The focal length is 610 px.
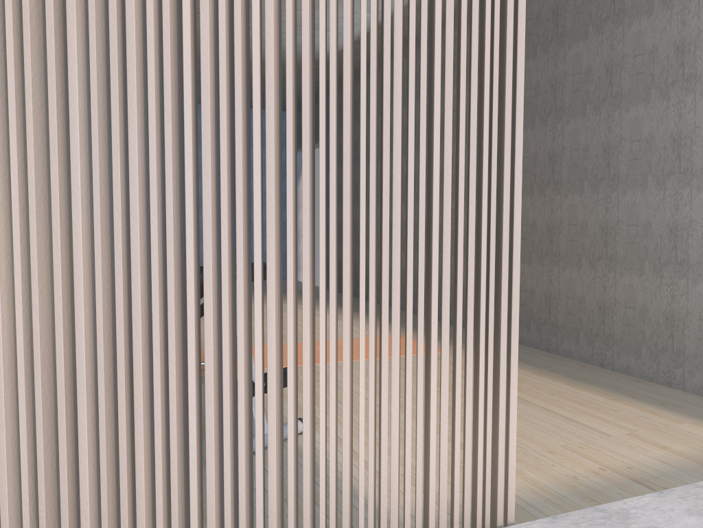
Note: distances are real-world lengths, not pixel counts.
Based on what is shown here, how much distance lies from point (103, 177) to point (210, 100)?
22 centimetres

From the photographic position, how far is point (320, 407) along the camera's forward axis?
3.83 feet

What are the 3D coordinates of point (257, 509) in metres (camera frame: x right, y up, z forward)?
(-0.17, -0.46, 1.13)

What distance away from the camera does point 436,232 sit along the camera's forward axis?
4.08 ft

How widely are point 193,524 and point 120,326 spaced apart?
38 centimetres

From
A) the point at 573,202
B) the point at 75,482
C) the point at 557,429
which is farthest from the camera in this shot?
the point at 573,202

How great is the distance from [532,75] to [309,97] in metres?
3.78

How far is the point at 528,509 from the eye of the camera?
1.98 metres

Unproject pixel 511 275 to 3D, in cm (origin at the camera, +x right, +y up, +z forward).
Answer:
(35, -3, 135)

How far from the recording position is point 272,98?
1095 mm

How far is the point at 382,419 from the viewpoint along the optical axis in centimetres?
123

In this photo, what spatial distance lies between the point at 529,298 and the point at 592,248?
0.73 metres

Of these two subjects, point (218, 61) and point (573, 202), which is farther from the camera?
point (573, 202)

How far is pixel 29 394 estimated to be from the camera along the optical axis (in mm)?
981

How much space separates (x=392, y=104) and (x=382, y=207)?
5.58 m

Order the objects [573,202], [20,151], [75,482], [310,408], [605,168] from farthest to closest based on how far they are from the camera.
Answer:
[573,202]
[605,168]
[310,408]
[75,482]
[20,151]

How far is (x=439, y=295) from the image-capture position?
18.8ft

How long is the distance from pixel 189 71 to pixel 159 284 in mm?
366

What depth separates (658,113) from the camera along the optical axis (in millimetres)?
3478

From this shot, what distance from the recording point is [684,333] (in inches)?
132

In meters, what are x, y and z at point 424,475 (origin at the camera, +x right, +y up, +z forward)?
(0.16, -0.46, 1.33)

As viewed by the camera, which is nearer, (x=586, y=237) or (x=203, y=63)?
(x=203, y=63)

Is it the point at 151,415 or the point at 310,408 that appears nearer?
the point at 151,415
